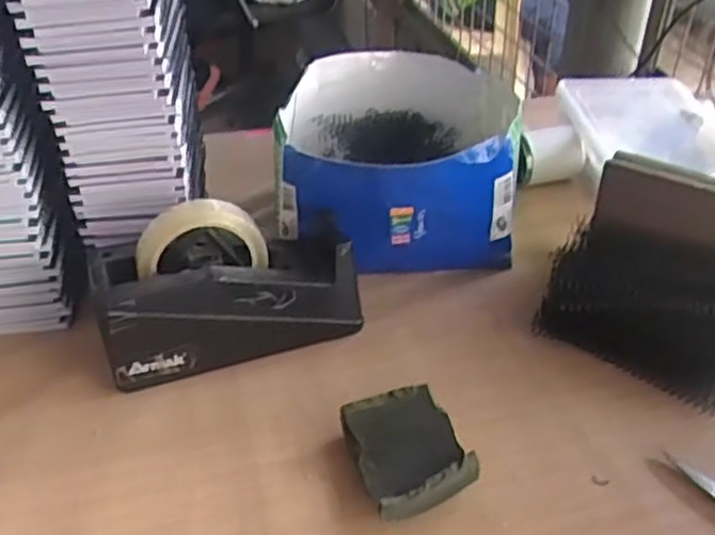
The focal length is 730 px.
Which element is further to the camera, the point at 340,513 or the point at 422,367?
the point at 422,367

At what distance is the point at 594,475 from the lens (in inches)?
20.39

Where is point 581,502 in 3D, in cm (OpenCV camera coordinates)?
(15.6, 16.4, 50.7)

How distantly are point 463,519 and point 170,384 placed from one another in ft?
0.845

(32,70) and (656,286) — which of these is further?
(656,286)

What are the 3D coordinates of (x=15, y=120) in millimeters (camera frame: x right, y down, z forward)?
(-253, -109, 539)

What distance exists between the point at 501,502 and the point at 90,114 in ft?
1.367

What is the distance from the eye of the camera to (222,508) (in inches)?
19.65

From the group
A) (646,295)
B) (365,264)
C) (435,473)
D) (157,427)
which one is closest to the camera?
(435,473)

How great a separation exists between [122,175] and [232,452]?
238 mm

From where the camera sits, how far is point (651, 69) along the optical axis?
1.041 metres

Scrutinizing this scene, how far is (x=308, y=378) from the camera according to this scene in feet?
1.948

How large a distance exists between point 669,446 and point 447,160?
0.281 metres

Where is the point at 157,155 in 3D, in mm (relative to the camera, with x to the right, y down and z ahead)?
(-160, -90, 581)

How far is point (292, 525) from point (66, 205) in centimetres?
31.4

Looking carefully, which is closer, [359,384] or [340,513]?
[340,513]

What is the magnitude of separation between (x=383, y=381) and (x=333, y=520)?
13.3 centimetres

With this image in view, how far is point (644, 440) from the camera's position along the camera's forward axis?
542 millimetres

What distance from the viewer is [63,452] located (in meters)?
0.526

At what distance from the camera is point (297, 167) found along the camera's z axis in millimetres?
621

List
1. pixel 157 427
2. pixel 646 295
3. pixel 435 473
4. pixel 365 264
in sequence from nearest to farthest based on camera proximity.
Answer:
pixel 435 473 → pixel 157 427 → pixel 646 295 → pixel 365 264

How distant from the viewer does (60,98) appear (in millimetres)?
543

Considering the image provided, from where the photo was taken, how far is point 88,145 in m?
0.569
